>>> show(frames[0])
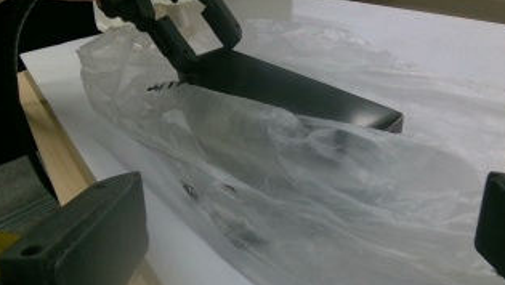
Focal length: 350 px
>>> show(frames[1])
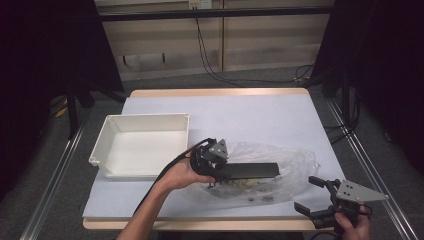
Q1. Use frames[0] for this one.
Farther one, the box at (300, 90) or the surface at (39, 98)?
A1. surface at (39, 98)

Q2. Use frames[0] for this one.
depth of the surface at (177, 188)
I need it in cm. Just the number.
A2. 25.1

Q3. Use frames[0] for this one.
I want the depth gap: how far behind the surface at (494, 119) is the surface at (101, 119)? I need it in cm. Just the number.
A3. 8.7

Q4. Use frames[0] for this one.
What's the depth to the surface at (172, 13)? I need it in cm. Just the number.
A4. 37.1

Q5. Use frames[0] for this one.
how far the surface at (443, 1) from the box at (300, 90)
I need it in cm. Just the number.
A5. 153.5

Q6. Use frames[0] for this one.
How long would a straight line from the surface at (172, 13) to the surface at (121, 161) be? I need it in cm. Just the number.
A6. 17.0

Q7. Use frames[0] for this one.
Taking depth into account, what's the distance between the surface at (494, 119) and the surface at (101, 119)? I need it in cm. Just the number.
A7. 34.9

